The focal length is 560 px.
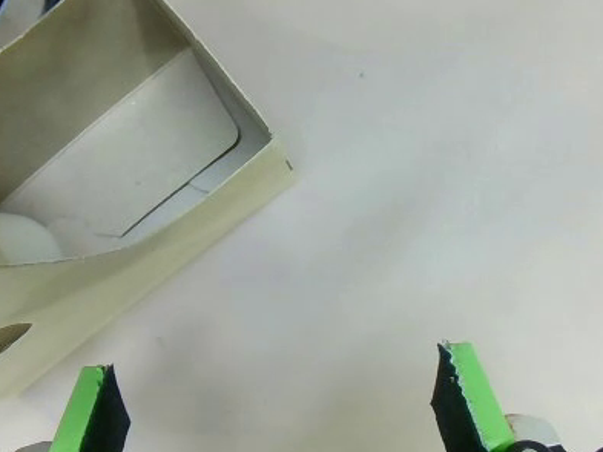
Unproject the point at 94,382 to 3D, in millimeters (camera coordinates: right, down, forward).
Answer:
(-50, 38, 125)

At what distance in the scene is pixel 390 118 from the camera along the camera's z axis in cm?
24.5

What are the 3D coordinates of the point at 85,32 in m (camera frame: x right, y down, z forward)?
(-0.079, -0.072, 0.187)

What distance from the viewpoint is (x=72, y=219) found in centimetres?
25.5

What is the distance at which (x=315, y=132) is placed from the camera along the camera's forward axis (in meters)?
0.25

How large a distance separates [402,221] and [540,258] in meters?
0.07

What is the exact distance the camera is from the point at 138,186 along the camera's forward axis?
0.830 ft

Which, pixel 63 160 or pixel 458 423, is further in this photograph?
pixel 63 160

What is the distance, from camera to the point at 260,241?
24.7 cm

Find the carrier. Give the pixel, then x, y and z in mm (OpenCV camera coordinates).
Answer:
(132,153), at (-80, -34, 254)

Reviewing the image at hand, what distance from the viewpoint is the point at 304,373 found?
241mm

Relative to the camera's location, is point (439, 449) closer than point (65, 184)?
Yes

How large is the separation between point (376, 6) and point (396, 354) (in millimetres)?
161

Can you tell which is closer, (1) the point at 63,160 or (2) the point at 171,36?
(2) the point at 171,36

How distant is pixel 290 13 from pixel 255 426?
194mm

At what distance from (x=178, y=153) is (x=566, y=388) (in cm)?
21.1

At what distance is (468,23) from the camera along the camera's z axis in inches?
9.64

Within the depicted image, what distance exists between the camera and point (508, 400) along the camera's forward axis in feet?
0.76
